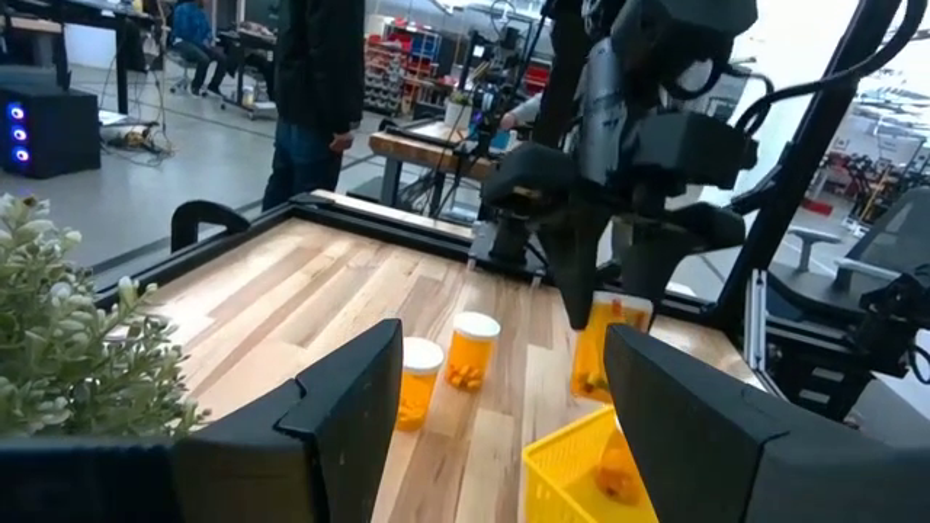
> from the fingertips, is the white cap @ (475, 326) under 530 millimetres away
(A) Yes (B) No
(A) Yes
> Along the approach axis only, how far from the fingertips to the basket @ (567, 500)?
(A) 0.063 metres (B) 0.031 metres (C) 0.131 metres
(C) 0.131 metres
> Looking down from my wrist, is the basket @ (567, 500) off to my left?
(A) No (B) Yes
(A) No
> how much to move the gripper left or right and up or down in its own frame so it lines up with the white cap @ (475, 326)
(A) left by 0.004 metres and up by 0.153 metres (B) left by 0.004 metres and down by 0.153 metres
(B) left by 0.004 metres and down by 0.153 metres
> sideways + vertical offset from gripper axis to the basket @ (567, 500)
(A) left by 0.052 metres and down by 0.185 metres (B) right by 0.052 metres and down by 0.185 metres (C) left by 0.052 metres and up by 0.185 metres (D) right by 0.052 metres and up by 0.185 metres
(B) right by 0.052 metres and down by 0.185 metres
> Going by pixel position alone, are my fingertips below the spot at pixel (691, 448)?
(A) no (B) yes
(A) no
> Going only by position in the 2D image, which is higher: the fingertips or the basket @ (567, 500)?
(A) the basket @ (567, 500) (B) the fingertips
(B) the fingertips
